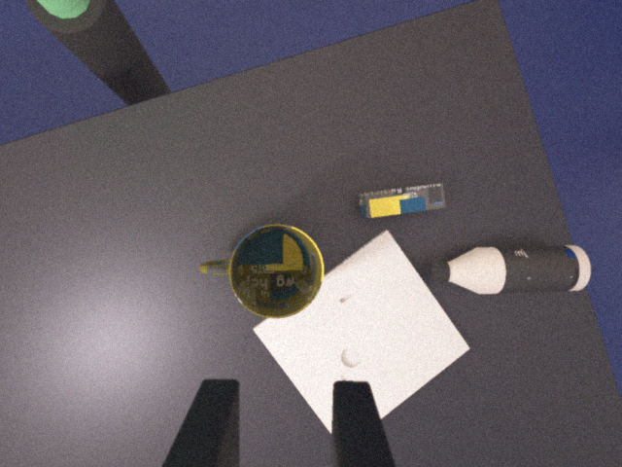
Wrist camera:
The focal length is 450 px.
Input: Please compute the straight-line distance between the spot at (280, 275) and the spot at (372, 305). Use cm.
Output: 13 cm
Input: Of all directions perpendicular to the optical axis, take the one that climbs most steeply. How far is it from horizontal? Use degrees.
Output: 7 deg
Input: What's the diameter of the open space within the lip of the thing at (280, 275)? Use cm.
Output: 10 cm
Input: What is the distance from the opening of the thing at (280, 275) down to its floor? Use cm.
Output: 12 cm
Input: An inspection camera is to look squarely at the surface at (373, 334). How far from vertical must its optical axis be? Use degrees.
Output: 0 deg
